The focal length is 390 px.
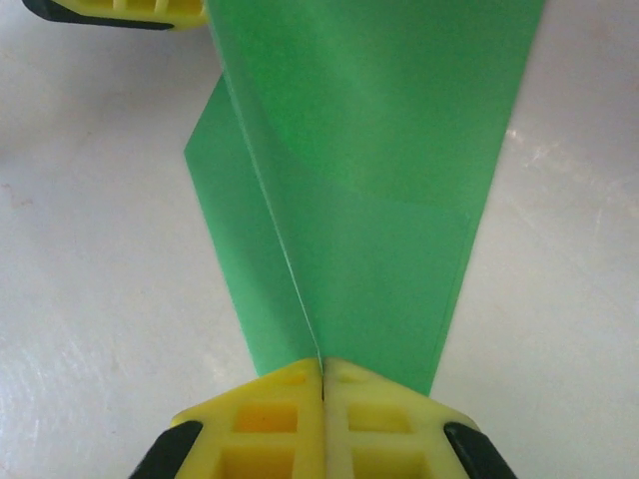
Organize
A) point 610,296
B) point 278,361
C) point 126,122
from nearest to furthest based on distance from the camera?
point 610,296 < point 278,361 < point 126,122

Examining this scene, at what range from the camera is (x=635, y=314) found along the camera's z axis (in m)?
0.08

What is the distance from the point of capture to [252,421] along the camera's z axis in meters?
0.07

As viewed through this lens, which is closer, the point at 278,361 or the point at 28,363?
the point at 278,361

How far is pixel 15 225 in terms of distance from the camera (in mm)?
157

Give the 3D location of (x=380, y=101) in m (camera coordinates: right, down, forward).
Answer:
(0.018, -0.040, 0.114)

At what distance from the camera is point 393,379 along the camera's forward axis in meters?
0.09

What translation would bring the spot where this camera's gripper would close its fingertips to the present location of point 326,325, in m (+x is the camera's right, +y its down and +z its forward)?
(0.001, -0.011, 0.009)

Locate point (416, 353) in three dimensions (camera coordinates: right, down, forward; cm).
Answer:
(2.4, 2.7, 9.4)

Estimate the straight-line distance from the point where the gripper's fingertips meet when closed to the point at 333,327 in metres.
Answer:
0.01

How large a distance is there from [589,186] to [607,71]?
0.03m

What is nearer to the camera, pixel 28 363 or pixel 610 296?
pixel 610 296

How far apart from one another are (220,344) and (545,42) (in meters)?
0.12

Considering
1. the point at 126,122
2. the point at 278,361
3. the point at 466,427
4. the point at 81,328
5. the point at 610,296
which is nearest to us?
the point at 466,427

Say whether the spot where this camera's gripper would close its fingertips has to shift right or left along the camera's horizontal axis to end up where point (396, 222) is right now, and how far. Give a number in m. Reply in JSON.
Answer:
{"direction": "right", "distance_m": 0.019}

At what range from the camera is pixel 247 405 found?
0.07 metres

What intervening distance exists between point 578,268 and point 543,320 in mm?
14

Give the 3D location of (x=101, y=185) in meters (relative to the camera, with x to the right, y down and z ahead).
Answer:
(-0.082, -0.021, 0.147)

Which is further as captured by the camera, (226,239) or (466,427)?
(226,239)

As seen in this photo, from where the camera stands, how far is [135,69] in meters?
0.16

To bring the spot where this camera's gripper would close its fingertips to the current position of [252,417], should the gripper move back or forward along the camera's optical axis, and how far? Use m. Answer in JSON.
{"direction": "back", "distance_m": 0.022}

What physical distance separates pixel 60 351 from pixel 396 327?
112mm

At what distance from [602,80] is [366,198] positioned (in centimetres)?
6.6

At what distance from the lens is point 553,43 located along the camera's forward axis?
0.11 meters

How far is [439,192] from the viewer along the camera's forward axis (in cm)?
10.1

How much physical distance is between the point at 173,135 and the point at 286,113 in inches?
1.81

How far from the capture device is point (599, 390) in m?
0.08
